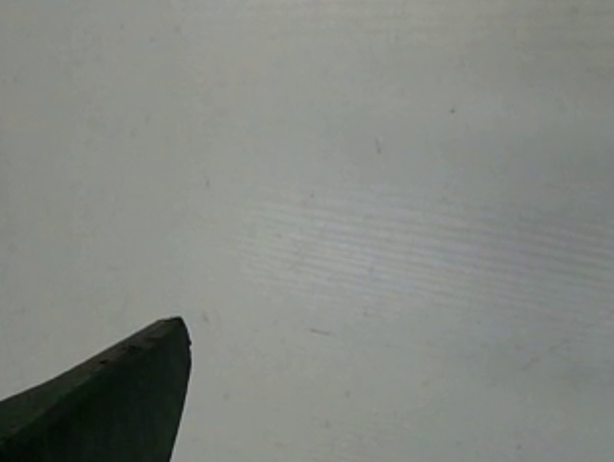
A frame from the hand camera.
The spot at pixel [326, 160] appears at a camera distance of 31.4 cm.
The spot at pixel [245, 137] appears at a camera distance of 33.3 cm.
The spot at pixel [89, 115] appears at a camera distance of 37.8 cm.
